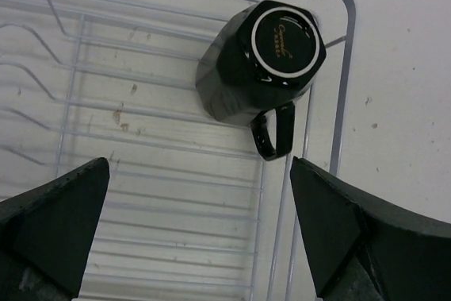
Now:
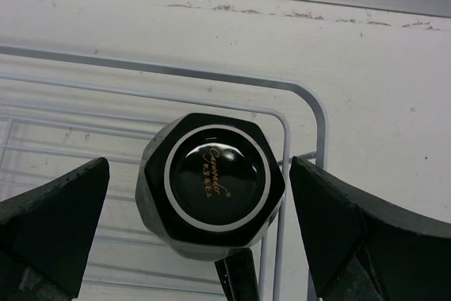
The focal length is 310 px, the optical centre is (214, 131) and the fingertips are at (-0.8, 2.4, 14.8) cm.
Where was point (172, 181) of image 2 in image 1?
[257, 42]
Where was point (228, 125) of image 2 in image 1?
[293, 8]
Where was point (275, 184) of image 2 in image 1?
[321, 51]
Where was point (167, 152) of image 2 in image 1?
[253, 23]
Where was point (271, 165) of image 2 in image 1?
[320, 39]
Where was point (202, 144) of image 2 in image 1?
[274, 21]
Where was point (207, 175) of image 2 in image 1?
[277, 43]
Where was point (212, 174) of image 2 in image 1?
[280, 42]
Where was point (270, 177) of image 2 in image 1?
[319, 45]
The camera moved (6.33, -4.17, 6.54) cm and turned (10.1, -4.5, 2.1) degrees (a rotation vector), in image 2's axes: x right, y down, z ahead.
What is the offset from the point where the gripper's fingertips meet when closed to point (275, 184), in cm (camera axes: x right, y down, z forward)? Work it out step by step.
Same point in image 1: (321, 51)
Lens distortion: small
Without the rotation = (321, 51) rotated by (-10.1, 4.5, -2.1) degrees = (343, 102)
Shift in y = 102 − 184 = -82 px
Pixels from centre = 102 − 131 = -29 px
Depth = (focal length × move down − pixels from centre × move ahead) / shift = (310 × (-4.17) − (-29) × 6.54) / (-82) = (-1292.7 − (-189.66)) / (-82) = -1103.04 / (-82) = 13.5 cm
Right of the camera = (x − centre x) × depth / focal length = (275 − 214) × 13.5 / 310 = 2.7 cm
Down from the camera = (y − centre y) × depth / focal length = (184 − 131) × 13.5 / 310 = 2.3 cm
Offset = (right, down, depth) − fingertips = (2.7, 2.3, 13.5) − (-0.8, 2.4, 14.8) = (3.5, -0.1, -1.3) cm
Between the fingers? maybe
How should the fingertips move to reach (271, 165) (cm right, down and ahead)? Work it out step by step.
Same point in image 1: (320, 39)
Lens distortion: small
Without the rotation = (320, 39) rotated by (-10.1, 4.5, -2.1) degrees = (341, 90)
Shift in y = 90 − 165 = -75 px
Pixels from centre = 90 − 131 = -41 px
Depth = (focal length × move down − pixels from centre × move ahead) / shift = (310 × (-4.17) − (-41) × 6.54) / (-75) = (-1292.7 − (-268.14)) / (-75) = -1024.56 / (-75) = 13.7 cm
Right of the camera = (x − centre x) × depth / focal length = (271 − 214) × 13.7 / 310 = 2.5 cm
Down from the camera = (y − centre y) × depth / focal length = (165 − 131) × 13.7 / 310 = 1.5 cm
Offset = (right, down, depth) − fingertips = (2.5, 1.5, 13.7) − (-0.8, 2.4, 14.8) = (3.3, -0.9, -1.1) cm
Between the fingers? maybe
